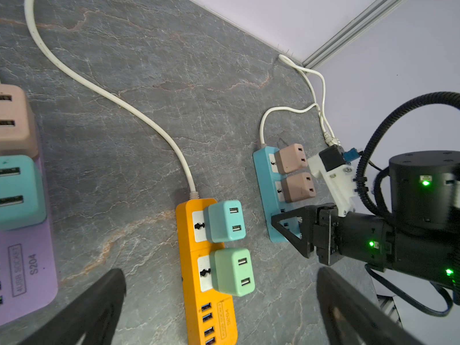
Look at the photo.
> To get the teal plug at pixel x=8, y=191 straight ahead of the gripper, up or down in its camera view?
up
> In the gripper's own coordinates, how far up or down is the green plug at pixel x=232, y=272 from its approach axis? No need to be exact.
down 9 centimeters
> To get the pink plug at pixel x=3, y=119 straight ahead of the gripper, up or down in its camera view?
up
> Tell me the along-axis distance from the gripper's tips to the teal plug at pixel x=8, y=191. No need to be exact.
4 centimeters
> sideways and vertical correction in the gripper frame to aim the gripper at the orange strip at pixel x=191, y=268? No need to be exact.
left 3 centimeters, then down 11 centimeters
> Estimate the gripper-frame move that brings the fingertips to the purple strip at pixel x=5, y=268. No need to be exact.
left 15 centimeters, then down 4 centimeters, then forward 4 centimeters
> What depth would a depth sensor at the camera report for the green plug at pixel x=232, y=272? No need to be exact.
20 centimeters
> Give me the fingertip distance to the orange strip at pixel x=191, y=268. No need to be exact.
14 centimeters
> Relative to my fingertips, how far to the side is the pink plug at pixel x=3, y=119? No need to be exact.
left 14 centimeters
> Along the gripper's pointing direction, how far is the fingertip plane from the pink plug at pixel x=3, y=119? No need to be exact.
7 centimeters
